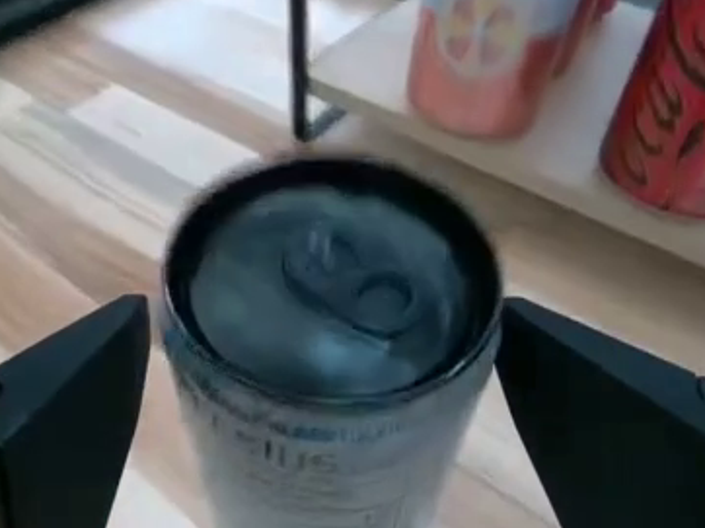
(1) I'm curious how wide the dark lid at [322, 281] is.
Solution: Around 43 mm across.
